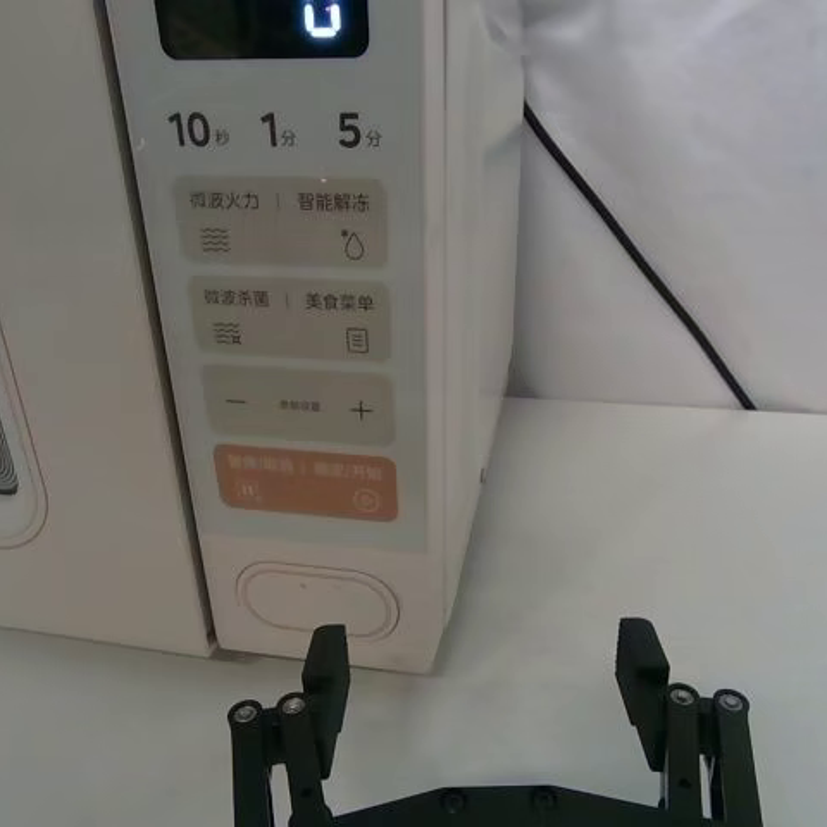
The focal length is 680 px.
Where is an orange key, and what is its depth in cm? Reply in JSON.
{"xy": [305, 481], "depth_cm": 21.0}
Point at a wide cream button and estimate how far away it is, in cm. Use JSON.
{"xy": [323, 603], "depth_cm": 23.1}
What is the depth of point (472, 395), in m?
0.270
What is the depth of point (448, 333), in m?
0.200
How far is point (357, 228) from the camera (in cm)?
17.5
